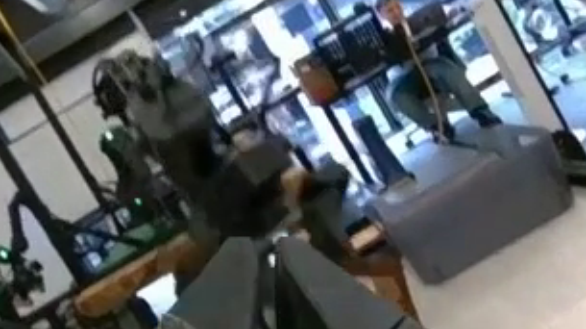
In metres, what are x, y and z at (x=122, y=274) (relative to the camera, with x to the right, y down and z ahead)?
(-0.522, 0.332, 1.855)

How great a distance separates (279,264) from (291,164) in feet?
1.461

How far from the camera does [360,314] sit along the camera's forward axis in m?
0.077

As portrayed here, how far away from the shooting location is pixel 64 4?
464.0cm

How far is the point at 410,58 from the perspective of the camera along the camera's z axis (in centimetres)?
480.7

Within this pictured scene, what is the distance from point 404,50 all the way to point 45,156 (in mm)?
2821

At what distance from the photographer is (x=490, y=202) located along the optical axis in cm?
63.6

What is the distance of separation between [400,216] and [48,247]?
1791mm

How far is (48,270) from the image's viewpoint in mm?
2098

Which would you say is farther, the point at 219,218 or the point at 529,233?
the point at 529,233

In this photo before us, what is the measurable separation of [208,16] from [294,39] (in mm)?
683

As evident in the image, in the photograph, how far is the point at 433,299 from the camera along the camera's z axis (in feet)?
2.115

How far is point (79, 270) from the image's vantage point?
79.88 inches

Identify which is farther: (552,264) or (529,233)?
(529,233)

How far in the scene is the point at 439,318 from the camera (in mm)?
600

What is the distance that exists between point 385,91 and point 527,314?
14.291 feet

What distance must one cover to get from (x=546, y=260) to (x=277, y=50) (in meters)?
4.310

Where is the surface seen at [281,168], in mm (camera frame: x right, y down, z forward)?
(-11, 3, 530)

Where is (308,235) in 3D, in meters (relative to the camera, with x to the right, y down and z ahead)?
(0.012, 0.063, 0.565)

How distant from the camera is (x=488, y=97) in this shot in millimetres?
4907
